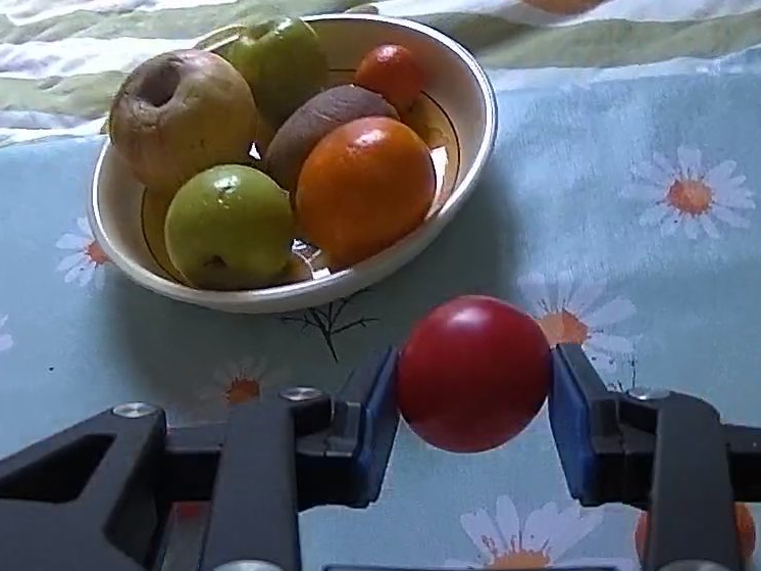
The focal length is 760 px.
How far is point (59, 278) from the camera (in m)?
0.34
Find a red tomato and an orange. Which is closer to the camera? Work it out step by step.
Red tomato: at (472, 365), depth ~ 13.1 cm
Orange: at (365, 185), depth ~ 29.4 cm
Comparison: 13.1 < 29.4
Closer: red tomato
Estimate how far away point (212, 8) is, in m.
0.89
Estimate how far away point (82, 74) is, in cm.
82.3
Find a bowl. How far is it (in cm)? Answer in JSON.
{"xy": [456, 115], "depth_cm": 38.1}
